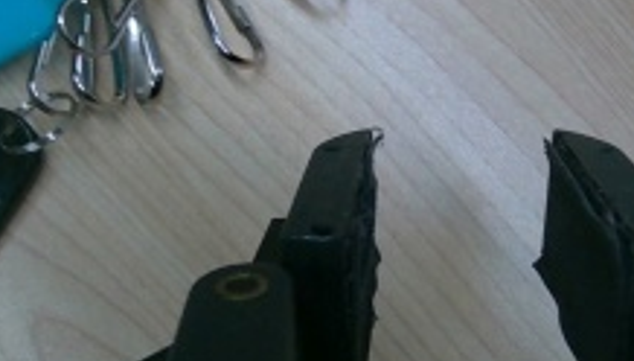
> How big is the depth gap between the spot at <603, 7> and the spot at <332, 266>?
6.8 cm.
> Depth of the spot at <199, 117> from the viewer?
14.9 cm.
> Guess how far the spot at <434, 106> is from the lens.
14.5 cm.
